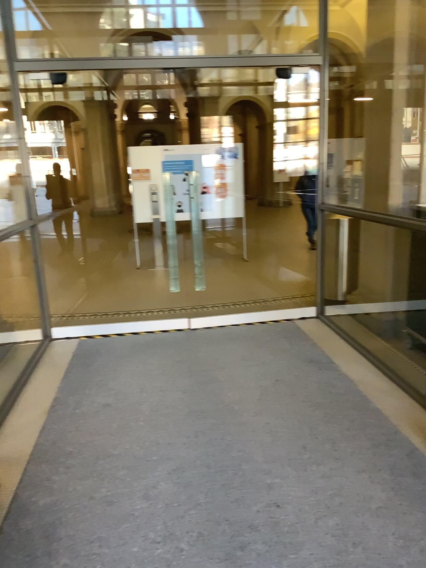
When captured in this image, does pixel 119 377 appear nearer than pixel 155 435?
No

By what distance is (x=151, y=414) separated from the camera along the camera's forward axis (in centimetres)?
301

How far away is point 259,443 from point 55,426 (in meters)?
1.27

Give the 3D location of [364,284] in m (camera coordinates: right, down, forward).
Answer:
(1.42, 0.06, 4.41)

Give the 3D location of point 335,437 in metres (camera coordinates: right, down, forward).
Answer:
(0.70, 0.91, 2.68)

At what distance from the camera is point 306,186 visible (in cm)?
475

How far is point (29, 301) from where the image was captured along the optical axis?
500cm

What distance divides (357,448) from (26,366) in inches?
104

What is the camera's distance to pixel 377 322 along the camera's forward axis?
173 inches

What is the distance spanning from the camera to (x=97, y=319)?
4.70m

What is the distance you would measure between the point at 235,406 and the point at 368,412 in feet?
2.74

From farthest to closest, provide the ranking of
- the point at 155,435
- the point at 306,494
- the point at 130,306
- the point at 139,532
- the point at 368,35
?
1. the point at 130,306
2. the point at 368,35
3. the point at 155,435
4. the point at 306,494
5. the point at 139,532

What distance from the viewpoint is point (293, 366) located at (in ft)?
12.0

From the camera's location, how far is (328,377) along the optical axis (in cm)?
344

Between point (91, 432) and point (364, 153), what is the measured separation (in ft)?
10.5

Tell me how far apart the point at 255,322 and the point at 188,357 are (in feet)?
3.26

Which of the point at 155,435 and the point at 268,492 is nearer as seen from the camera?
the point at 268,492

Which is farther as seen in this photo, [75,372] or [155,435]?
[75,372]

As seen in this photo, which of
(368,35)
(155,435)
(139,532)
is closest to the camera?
(139,532)

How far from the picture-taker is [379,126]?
3982 mm

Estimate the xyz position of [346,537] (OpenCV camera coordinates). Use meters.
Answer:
(0.56, 1.08, 1.96)

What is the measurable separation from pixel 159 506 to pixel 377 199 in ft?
10.2

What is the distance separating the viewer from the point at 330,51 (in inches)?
171
